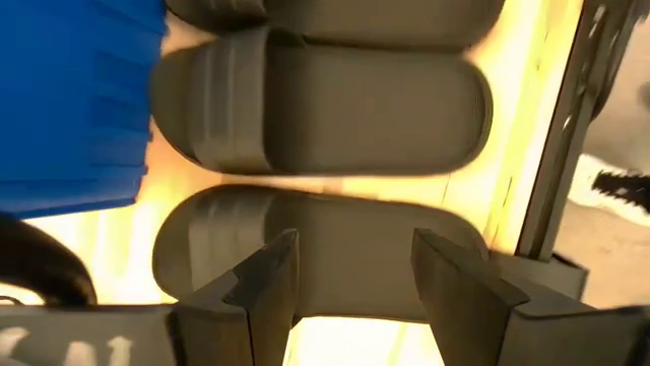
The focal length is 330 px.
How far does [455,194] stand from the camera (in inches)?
9.02

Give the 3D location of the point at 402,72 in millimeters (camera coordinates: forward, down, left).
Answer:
(210, -73, -48)

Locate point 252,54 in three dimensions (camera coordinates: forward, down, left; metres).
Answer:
(0.205, -0.083, 0.047)

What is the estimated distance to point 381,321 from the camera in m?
0.251

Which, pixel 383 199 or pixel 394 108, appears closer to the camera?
pixel 394 108

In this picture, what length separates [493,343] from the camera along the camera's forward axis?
0.063 m

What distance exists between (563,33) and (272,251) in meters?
0.232

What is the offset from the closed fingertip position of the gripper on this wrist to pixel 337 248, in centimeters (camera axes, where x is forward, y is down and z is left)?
(11.5, 2.3, 0.3)

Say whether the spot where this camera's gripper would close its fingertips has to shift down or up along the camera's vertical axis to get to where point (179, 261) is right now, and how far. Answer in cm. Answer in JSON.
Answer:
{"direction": "down", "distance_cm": 4.2}

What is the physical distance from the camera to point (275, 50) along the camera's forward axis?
21.8 cm

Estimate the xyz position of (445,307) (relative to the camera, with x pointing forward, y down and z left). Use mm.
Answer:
(82, 30, -30)

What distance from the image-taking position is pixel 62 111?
223mm

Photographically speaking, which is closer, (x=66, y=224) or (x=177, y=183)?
(x=177, y=183)

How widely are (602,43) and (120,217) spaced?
0.404 meters

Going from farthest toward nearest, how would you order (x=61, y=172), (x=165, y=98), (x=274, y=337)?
(x=165, y=98), (x=61, y=172), (x=274, y=337)

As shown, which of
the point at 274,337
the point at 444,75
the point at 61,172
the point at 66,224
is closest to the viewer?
the point at 274,337

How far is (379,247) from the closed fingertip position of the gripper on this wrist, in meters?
0.113

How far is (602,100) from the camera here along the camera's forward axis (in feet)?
0.667

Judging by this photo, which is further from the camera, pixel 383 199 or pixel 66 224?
pixel 66 224

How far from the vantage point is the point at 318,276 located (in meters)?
0.230

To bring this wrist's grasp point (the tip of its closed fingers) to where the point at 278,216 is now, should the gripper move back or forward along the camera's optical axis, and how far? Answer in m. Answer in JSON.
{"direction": "forward", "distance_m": 0.107}

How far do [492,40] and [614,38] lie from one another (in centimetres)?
6.6

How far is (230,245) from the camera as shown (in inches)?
8.74

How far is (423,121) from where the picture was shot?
0.209 meters

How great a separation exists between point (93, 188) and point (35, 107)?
7.4cm

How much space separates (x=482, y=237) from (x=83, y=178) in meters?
0.290

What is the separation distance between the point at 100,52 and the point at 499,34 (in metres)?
0.281
